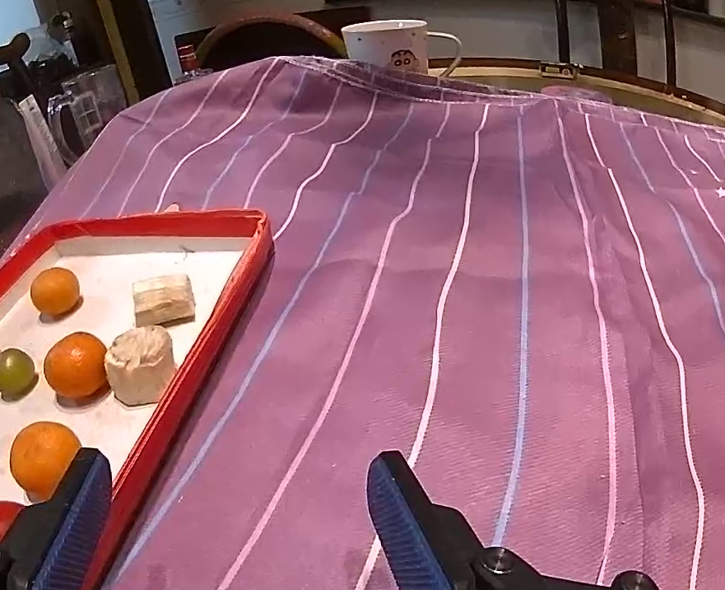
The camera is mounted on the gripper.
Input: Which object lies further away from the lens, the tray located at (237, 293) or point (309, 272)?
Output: Point (309, 272)
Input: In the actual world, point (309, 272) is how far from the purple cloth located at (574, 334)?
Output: 161 millimeters
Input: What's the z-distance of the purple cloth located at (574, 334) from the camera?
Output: 250 millimeters
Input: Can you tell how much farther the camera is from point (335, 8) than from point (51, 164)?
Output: 1086 millimeters
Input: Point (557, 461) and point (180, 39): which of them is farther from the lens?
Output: Point (180, 39)
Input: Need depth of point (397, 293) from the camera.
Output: 286 millimeters
